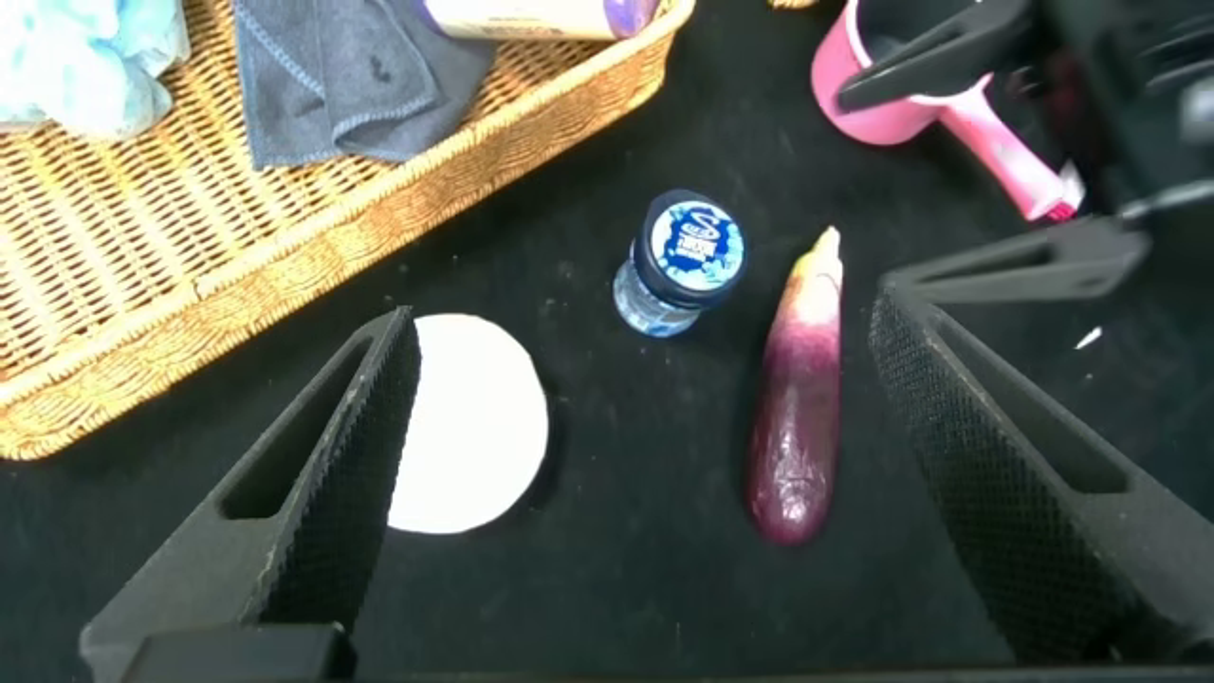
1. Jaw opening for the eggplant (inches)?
1.4 inches.
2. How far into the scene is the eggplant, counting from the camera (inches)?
11.3 inches.
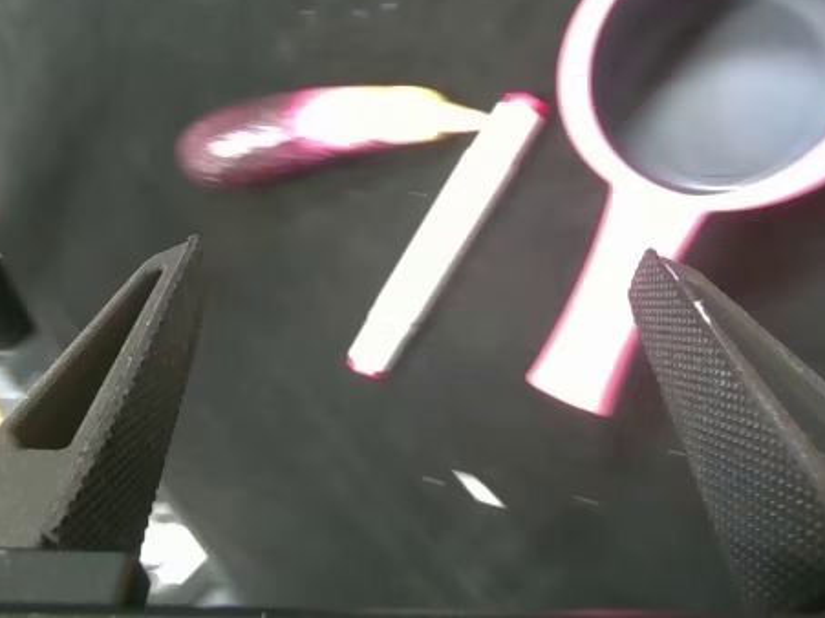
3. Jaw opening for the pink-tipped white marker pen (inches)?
0.9 inches.
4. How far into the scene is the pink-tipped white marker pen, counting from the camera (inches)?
10.3 inches.
